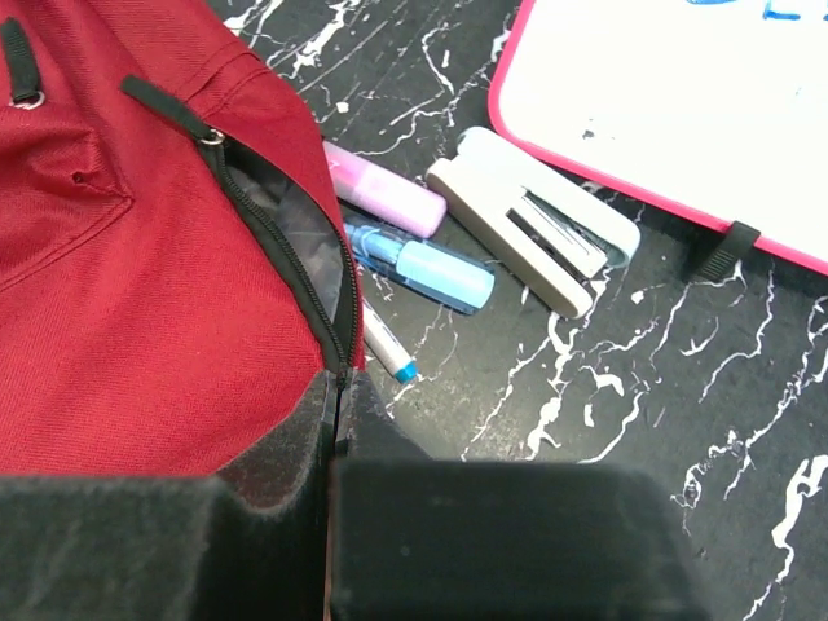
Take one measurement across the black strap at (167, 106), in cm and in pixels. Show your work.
Real span ≈ 4.4 cm
Edges: (125, 79), (213, 135)
Span in the image = √((213 − 125)² + (135 − 79)²) = 104 px
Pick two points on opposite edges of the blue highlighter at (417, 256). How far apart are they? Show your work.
Real span ≈ 2.4 cm
Edges: (405, 284), (425, 241)
Span in the image = √((425 − 405)² + (284 − 241)²) = 47 px
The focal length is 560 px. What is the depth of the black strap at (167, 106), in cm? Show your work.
Distance from the camera = focal length × real span / span in the image = 560 × 4.4 / 104 = 23.7 cm
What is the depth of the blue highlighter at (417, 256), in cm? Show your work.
Distance from the camera = focal length × real span / span in the image = 560 × 2.4 / 47 = 28.6 cm
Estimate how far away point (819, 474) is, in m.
0.280
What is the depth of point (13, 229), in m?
0.212
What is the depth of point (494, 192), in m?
0.275
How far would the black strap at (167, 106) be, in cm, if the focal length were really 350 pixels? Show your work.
Distance from the camera = focal length × real span / span in the image = 350 × 4.4 / 104 = 14.8 cm
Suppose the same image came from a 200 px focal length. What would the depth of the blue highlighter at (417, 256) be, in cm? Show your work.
Distance from the camera = focal length × real span / span in the image = 200 × 2.4 / 47 = 10.2 cm
